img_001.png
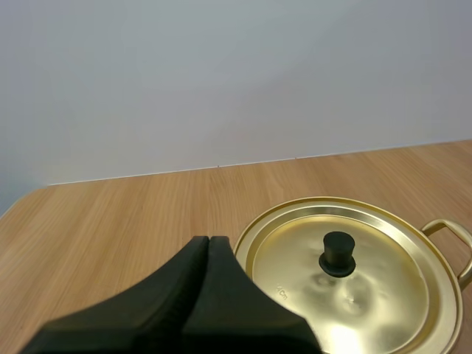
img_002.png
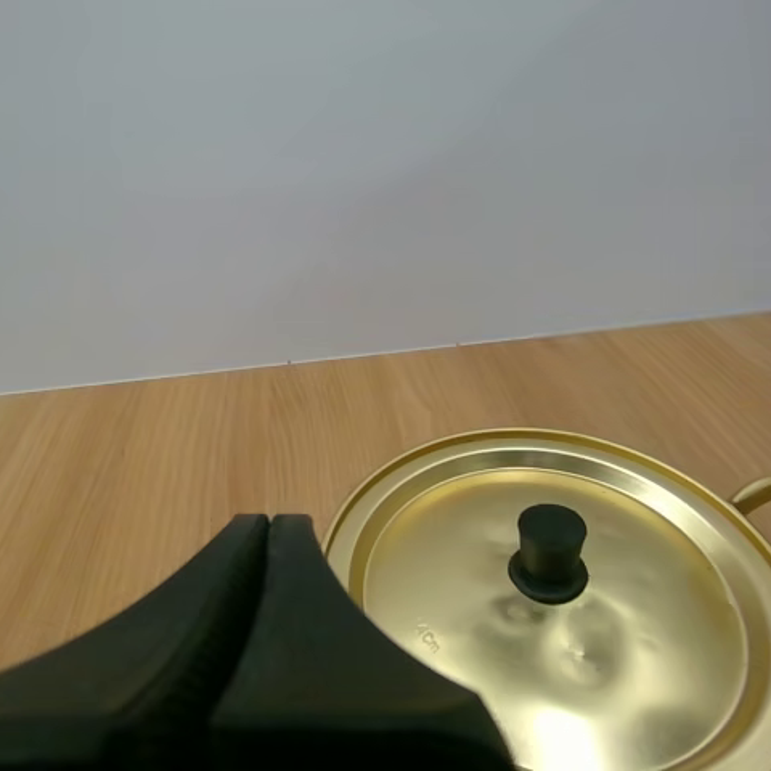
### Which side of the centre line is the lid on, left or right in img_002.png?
right

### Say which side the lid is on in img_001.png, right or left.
right

